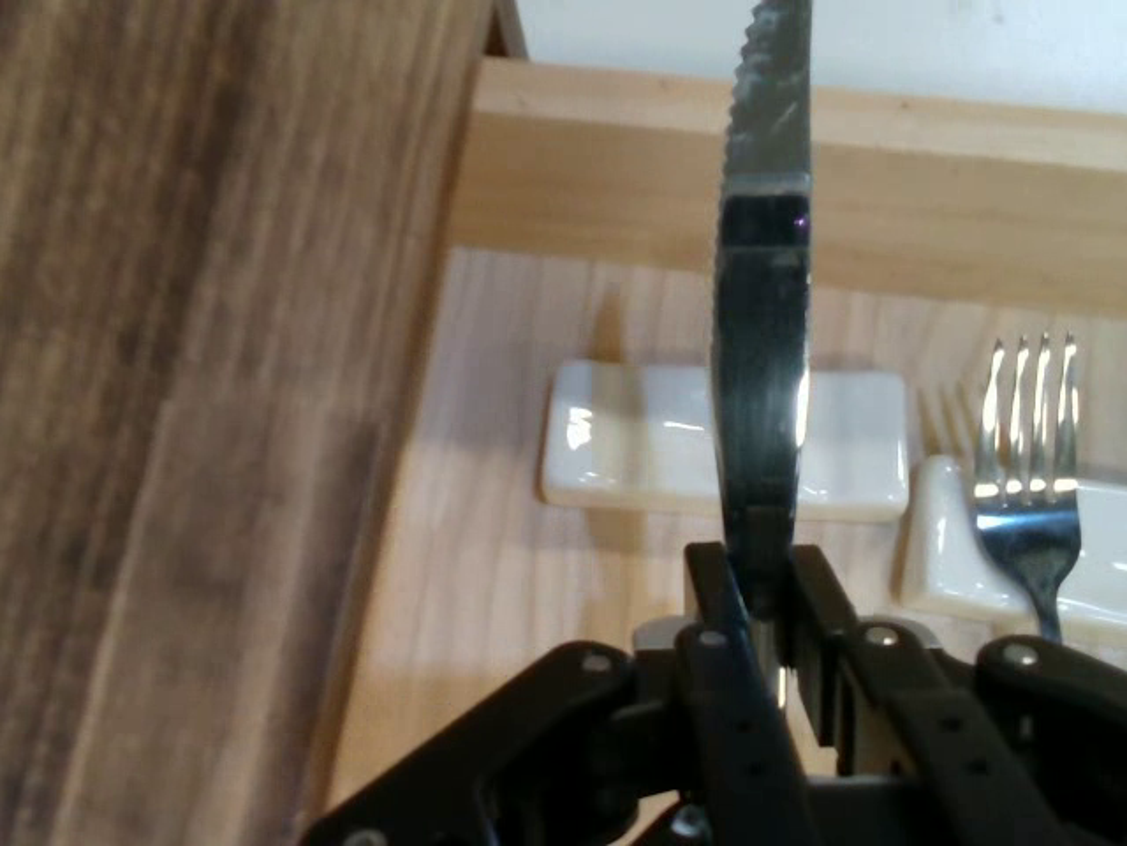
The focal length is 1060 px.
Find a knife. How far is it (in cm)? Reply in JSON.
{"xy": [761, 333], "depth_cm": 14.5}
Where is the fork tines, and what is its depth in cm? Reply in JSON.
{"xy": [1031, 439], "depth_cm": 29.8}
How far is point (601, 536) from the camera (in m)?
0.33
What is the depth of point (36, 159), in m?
0.26
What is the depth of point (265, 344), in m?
0.24
